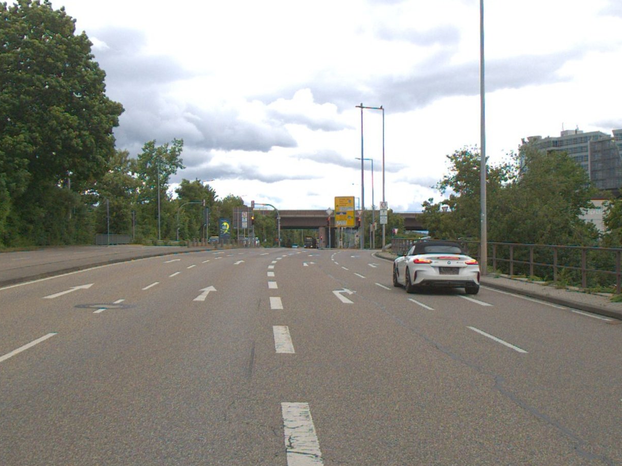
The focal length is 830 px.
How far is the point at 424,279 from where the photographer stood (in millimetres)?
20310

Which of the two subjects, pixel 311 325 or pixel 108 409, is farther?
pixel 311 325

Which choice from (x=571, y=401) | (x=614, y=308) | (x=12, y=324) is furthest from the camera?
(x=614, y=308)

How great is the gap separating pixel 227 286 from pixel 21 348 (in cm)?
1252

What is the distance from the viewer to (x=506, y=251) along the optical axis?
29.9m

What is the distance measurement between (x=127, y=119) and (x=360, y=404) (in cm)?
5547

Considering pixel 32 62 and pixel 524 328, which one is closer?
pixel 524 328

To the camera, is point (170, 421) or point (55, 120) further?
point (55, 120)

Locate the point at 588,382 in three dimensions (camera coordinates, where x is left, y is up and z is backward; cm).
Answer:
(-294, -151, -870)

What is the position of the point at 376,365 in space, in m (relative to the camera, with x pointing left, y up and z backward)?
(-0.77, -1.46, -9.57)

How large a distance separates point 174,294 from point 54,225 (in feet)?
152

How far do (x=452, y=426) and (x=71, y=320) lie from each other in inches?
351

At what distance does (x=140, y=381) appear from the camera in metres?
8.35

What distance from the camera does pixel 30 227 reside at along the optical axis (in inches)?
2289

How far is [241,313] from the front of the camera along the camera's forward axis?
15.4 meters

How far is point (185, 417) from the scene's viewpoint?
6.90 metres

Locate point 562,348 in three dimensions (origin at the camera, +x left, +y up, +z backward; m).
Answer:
(-3.42, -1.50, -11.13)

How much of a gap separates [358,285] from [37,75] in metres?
42.8

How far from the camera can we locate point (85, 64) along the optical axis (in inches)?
2222

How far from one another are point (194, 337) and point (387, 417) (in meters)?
5.48

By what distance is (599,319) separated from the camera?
15.4 m

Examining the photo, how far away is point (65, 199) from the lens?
65.6 metres

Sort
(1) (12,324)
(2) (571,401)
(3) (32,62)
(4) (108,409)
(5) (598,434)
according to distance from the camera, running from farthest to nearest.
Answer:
(3) (32,62) → (1) (12,324) → (2) (571,401) → (4) (108,409) → (5) (598,434)
